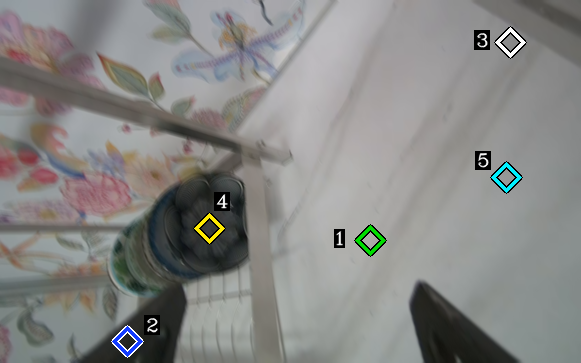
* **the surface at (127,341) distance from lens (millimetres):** 69
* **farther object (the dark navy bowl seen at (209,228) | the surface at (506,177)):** dark navy bowl seen at (209,228)
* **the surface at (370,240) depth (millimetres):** 231
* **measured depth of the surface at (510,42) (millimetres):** 171
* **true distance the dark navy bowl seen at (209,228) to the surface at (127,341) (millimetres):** 251
